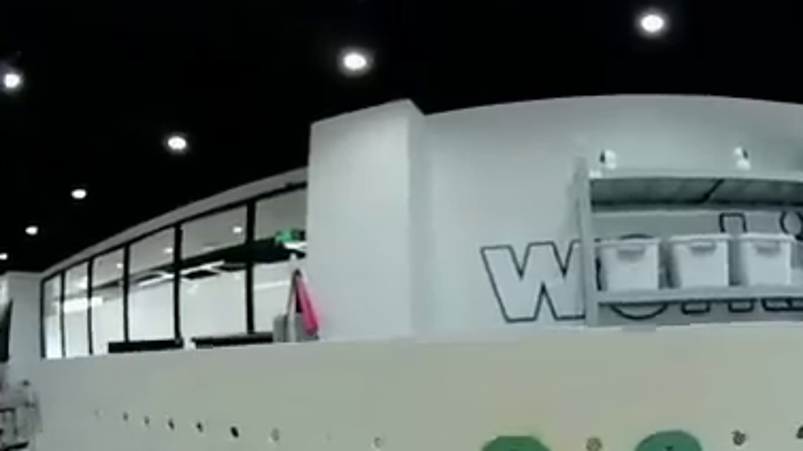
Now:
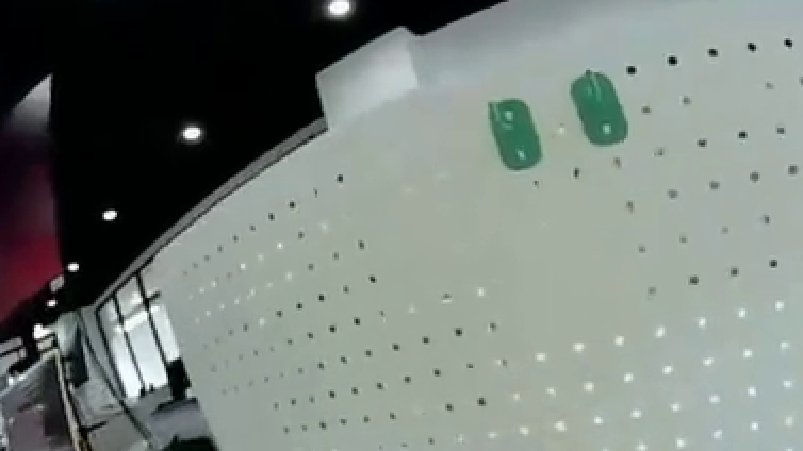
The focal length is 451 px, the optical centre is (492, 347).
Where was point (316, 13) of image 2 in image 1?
[328, 62]
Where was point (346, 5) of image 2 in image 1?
[361, 61]
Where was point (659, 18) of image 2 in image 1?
out of view
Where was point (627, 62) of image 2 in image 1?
[739, 428]
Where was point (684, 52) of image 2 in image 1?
out of view
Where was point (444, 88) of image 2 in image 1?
[413, 372]
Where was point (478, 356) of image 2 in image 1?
out of view
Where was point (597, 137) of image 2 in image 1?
out of view
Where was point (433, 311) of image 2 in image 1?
out of view
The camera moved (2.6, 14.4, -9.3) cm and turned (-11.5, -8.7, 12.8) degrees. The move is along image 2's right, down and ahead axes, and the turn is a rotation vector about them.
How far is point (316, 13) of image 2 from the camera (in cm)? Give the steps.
Match in image 1: (328, 62)
Lens distortion: too large to triangulate
Depth by eye ≈ 214.5 cm
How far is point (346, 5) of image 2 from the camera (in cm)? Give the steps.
Match in image 1: (361, 61)
Lens distortion: too large to triangulate
Depth by eye ≈ 186.0 cm
